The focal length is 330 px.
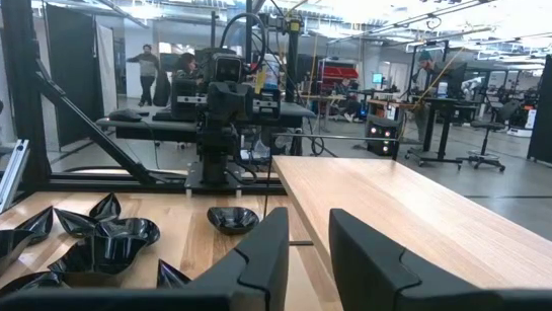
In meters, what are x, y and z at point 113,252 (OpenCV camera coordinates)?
(-0.211, 0.127, 0.422)

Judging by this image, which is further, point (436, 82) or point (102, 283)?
point (436, 82)

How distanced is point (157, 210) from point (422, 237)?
0.51 meters

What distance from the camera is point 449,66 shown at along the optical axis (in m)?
4.43

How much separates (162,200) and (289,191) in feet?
1.34

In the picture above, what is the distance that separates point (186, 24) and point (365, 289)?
5.06m

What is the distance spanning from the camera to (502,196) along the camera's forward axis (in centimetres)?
334.4

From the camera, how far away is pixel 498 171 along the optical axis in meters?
4.31

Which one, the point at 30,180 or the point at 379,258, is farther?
the point at 30,180

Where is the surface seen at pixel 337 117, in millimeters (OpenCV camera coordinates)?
(919, -567, 4901)

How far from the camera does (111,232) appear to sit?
0.49 m

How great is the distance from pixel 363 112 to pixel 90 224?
481.0 centimetres

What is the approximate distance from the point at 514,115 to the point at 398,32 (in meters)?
2.22

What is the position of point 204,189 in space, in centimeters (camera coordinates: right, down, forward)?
(-15.7, 7.6, 71.6)

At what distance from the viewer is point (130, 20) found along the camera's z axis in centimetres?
449.6

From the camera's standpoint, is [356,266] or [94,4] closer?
[356,266]

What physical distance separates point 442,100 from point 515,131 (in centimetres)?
163.5

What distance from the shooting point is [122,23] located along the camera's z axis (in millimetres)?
4477

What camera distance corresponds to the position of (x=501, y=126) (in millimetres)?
4895

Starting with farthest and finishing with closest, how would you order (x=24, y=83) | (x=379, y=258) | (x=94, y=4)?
(x=94, y=4)
(x=24, y=83)
(x=379, y=258)

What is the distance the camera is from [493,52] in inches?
195.37

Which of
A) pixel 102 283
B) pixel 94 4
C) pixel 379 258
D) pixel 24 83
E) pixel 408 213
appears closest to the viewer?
pixel 379 258

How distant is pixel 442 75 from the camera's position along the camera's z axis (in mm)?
4435
